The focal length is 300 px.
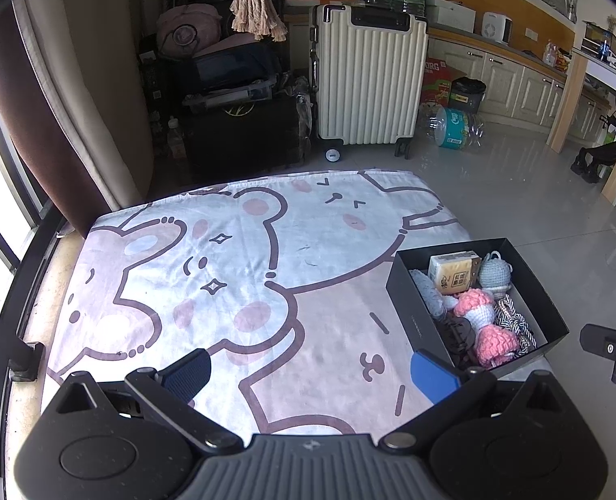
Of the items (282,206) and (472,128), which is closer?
(282,206)

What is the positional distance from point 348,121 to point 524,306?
0.789 meters

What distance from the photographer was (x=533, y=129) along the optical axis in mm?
1601

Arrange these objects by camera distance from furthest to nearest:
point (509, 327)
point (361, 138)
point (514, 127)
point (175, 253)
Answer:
point (514, 127) → point (361, 138) → point (175, 253) → point (509, 327)

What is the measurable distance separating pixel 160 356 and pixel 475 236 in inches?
31.32

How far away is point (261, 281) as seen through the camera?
0.415 m

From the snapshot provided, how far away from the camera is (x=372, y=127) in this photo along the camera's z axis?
961 mm

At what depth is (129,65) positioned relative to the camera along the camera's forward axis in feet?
2.133

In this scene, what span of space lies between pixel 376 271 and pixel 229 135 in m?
0.627

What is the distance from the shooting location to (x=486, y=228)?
78.2 cm

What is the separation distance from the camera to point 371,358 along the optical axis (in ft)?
1.083

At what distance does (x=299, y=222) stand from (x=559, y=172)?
5.079 feet

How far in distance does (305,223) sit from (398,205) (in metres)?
0.182

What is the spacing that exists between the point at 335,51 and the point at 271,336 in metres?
0.817

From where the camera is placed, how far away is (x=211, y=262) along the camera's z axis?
0.442 m

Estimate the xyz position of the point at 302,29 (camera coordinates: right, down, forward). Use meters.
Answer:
(-0.026, -0.956, 1.053)

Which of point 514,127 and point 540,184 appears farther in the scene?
point 514,127

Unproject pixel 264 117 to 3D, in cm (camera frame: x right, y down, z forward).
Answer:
(-12.5, -38.9, 82.0)

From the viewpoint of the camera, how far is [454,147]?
1.120m

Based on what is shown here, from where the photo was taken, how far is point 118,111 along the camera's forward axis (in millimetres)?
538

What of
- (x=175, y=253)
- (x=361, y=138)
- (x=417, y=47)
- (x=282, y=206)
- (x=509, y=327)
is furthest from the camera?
(x=361, y=138)

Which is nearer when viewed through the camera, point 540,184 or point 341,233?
point 341,233

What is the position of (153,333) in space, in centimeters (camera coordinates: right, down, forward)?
(-20.6, 10.6, 35.4)
